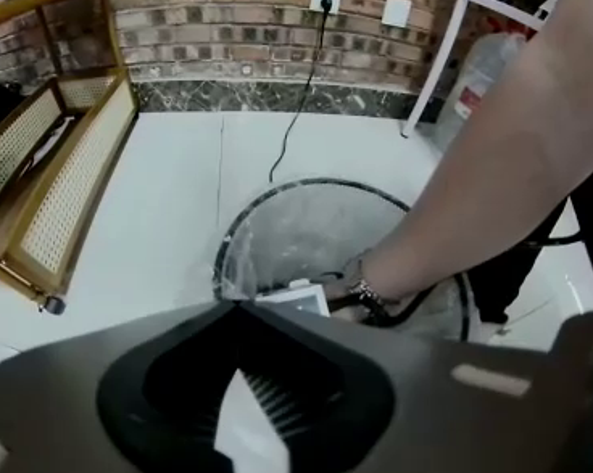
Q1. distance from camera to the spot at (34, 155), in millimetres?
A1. 422 mm.

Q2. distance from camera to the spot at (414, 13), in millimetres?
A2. 578 mm.

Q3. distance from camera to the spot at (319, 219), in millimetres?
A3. 300 mm.

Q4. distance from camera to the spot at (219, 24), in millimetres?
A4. 500 mm.

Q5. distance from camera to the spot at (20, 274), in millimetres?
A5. 218 mm.

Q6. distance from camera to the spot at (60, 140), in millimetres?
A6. 491 mm.

